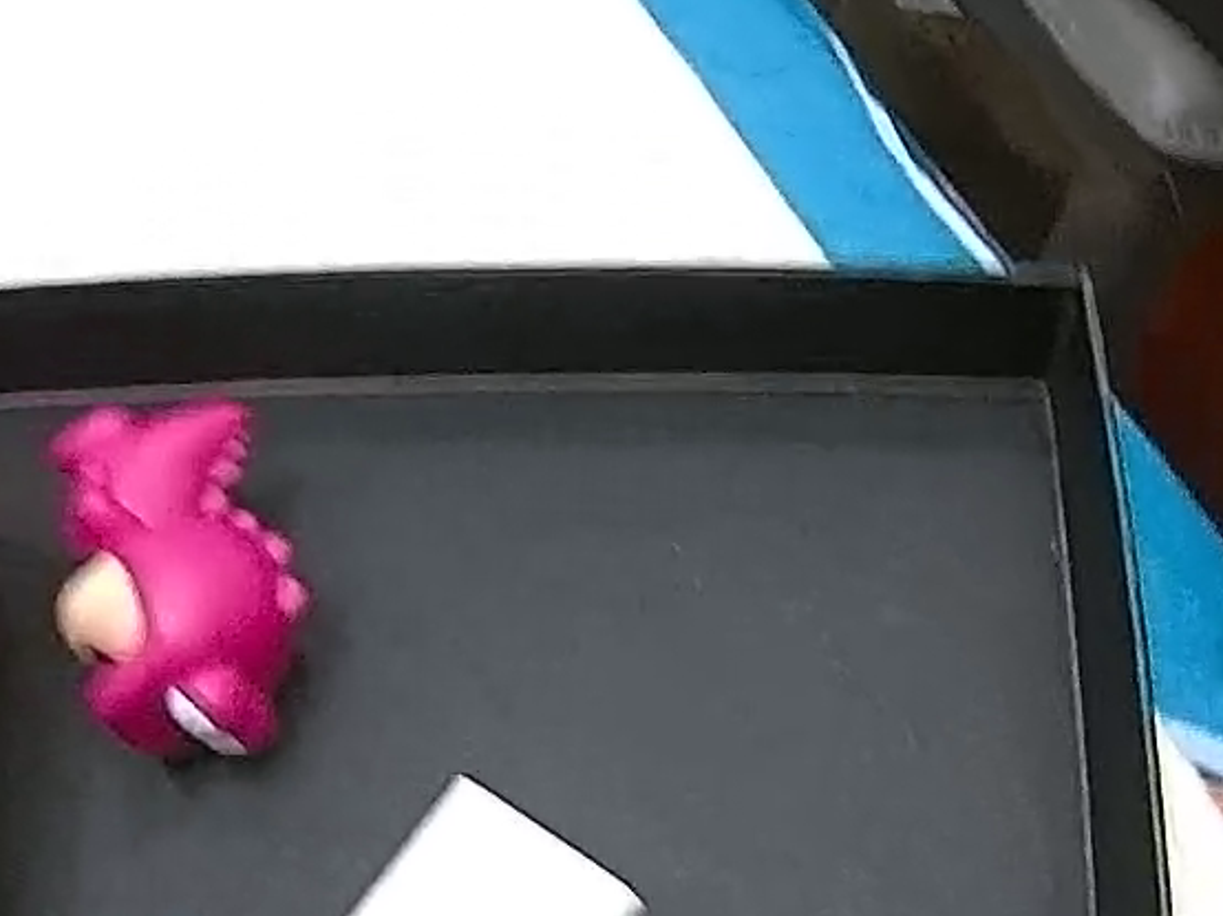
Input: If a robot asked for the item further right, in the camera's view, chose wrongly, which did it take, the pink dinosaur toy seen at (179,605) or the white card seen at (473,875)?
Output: the pink dinosaur toy
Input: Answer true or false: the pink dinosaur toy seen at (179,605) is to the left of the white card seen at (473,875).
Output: true
